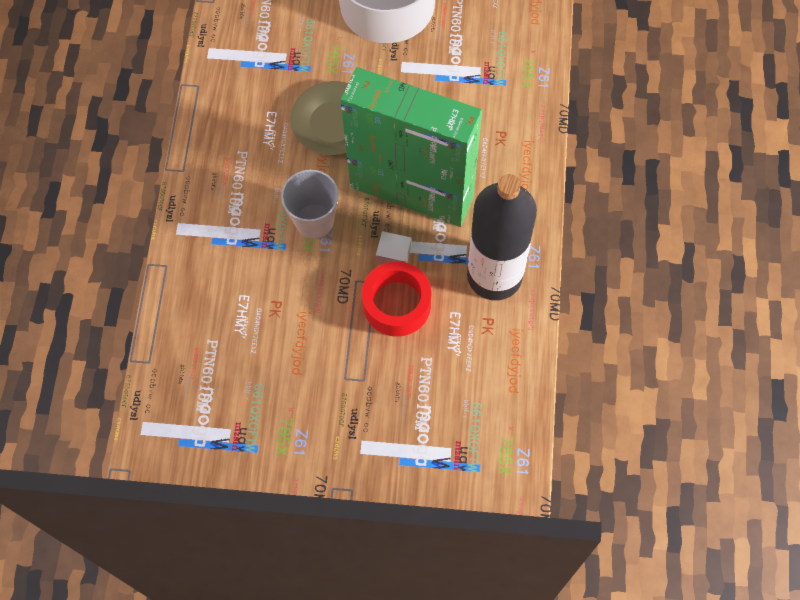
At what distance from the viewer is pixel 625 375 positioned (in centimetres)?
263.9

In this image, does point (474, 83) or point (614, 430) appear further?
point (614, 430)

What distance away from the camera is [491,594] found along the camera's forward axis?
1.689 meters

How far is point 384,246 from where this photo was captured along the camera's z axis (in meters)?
1.854

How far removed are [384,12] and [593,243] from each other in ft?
3.292

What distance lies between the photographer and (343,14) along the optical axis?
2.031m

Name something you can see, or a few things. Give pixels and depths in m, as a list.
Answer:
- box (410, 145): 1.715 m
- bottle (500, 238): 1.638 m

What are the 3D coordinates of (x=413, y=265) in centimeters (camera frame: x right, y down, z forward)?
(2.1, -5.3, 182.4)

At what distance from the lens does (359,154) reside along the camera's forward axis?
180.6 cm

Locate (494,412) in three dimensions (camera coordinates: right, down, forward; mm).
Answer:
(142, 170, 1786)

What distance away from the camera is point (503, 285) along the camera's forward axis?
5.893ft

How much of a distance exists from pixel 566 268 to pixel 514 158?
83.1cm

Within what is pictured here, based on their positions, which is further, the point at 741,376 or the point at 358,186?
the point at 741,376

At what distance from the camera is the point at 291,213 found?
5.941 feet

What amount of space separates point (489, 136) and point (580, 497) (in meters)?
0.935

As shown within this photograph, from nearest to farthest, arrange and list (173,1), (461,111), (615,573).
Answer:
(461,111) < (615,573) < (173,1)

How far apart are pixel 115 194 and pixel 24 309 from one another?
345mm

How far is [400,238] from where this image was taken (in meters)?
1.859
